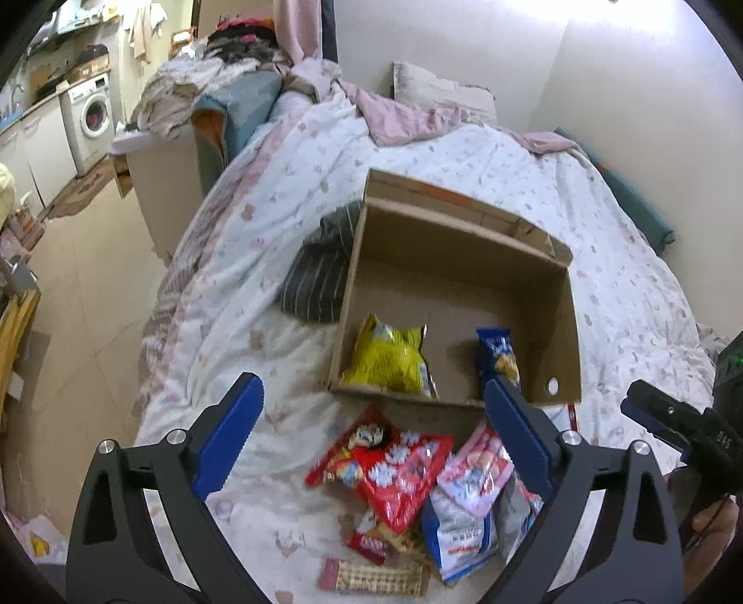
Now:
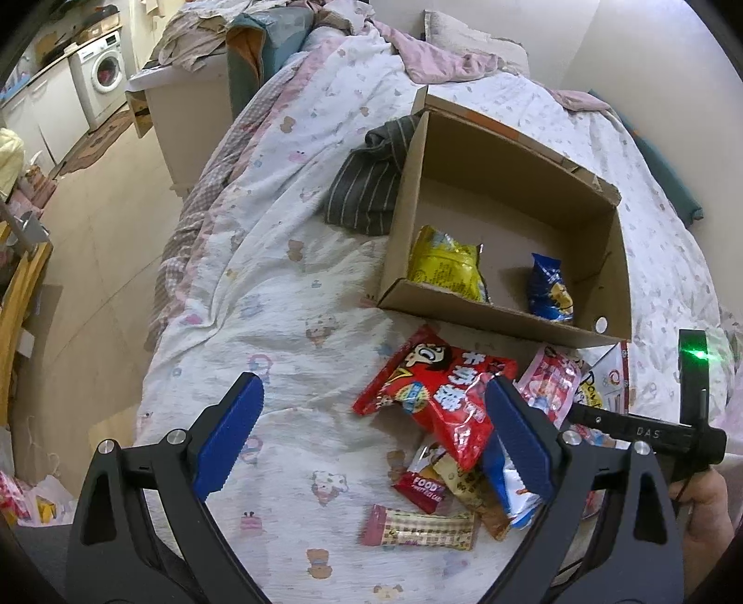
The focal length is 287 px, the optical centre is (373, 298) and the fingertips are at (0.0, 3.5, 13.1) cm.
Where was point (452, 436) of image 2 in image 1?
[384, 508]
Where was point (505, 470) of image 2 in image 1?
[439, 533]
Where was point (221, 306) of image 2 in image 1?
[195, 388]
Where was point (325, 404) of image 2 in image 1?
[284, 476]
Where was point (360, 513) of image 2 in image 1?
[317, 563]
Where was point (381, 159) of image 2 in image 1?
[331, 248]
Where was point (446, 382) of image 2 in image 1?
[382, 460]
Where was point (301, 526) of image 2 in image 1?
[269, 572]
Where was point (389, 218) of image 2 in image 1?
[339, 307]
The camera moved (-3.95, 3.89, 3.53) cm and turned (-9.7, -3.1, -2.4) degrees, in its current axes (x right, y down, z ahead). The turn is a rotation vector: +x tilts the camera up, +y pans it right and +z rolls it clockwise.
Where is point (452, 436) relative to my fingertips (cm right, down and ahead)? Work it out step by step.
In image 1: (384, 508)
Lens distortion: too large to triangulate
Estimated depth ≈ 16.7 cm
Right of the camera ≈ 5.2 cm
Down from the camera ≈ 9.0 cm
From the fingertips = (right, down, depth) − fingertips = (5.2, 9.0, 16.7) − (0.0, 3.5, 13.1) = (5.2, 5.5, 3.6) cm
Would closing now pinch that exact spot? no
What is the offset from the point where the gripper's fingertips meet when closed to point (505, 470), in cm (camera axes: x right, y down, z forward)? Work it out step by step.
In image 1: (439, 533)
Lens distortion: too large to triangulate
Estimated depth ≈ 16.5 cm
Right of the camera ≈ 9.7 cm
Down from the camera ≈ 12.5 cm
From the fingertips = (right, down, depth) − fingertips = (9.7, 12.5, 16.5) − (0.0, 3.5, 13.1) = (9.7, 9.0, 3.4) cm
Would closing now pinch that exact spot? no
